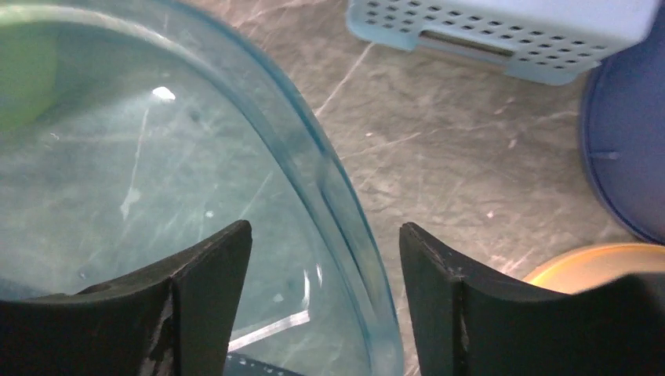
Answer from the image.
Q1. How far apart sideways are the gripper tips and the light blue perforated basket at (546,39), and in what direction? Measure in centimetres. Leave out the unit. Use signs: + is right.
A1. 15.3

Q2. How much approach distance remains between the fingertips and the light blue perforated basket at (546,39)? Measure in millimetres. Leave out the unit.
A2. 153

